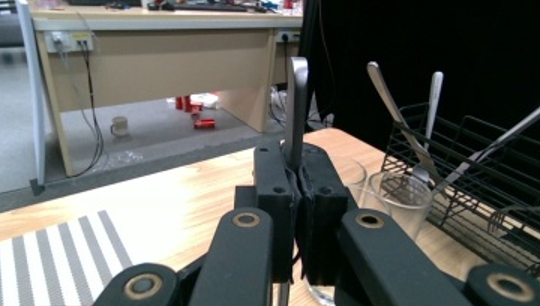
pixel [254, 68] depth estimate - 1.9 m
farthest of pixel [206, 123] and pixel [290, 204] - Pixel [206, 123]
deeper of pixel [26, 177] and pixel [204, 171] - Pixel [26, 177]
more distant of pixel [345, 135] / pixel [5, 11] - Pixel [5, 11]
